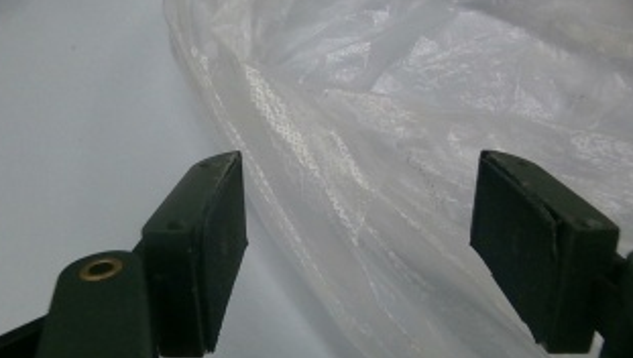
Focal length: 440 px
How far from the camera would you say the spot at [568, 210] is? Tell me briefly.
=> The depth is 0.072 meters.
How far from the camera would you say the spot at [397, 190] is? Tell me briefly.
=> The depth is 0.166 meters.
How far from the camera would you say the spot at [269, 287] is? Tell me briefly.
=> The depth is 0.163 meters.
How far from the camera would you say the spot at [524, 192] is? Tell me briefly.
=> The depth is 0.080 meters.
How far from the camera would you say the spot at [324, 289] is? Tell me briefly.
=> The depth is 0.157 meters.
